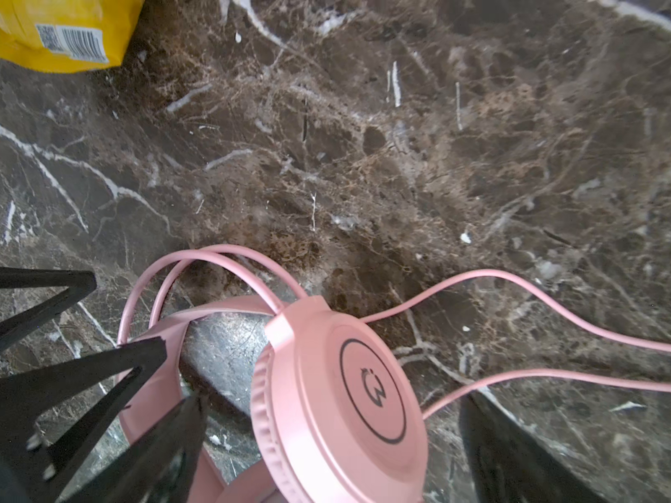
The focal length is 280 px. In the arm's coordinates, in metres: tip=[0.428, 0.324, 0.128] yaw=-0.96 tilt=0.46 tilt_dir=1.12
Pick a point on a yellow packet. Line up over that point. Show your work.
Yellow packet: at (49, 35)
Going straight down, the gripper lands at: (361, 326)
Offset right in the picture ≈ -0.194 m
Offset up in the picture ≈ 0.169 m
Picture right, in the arm's axes = (cos(yaw), sin(yaw)) = (cos(-0.96), sin(-0.96)) = (0.574, -0.819)
Picture up, in the arm's axes = (-sin(yaw), cos(yaw)) = (0.819, 0.574)
Move = offset right · picture right + offset up · picture up = -0.194 · (0.574, -0.819) + 0.169 · (0.819, 0.574) = (0.027, 0.256) m
Goal = tip + move = (0.428, 0.324) + (0.027, 0.256) = (0.455, 0.580) m
Length of the move = √(0.027² + 0.256²) = 0.257 m
Lined up before moving (within 0.02 m)? 0.257 ≥ 0.02, so no
